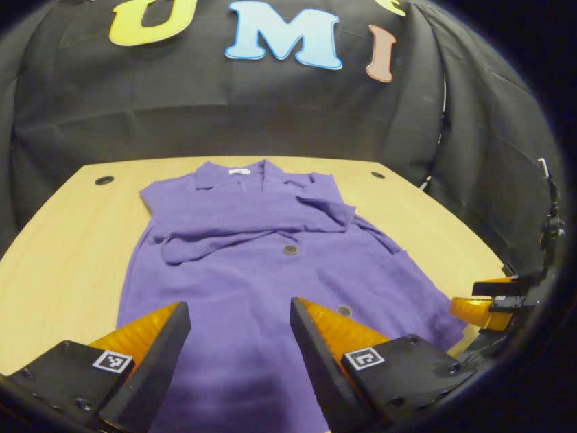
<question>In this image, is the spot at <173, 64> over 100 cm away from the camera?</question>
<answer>No</answer>
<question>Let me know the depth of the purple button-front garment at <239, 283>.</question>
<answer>25.7 cm</answer>
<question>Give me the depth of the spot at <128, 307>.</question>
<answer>19.0 cm</answer>
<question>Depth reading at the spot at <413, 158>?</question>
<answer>87.4 cm</answer>
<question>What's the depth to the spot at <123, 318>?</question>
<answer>17.5 cm</answer>
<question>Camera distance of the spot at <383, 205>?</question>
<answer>54.4 cm</answer>
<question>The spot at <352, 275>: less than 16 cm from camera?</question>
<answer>No</answer>
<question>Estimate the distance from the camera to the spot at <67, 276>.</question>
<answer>18.7 cm</answer>
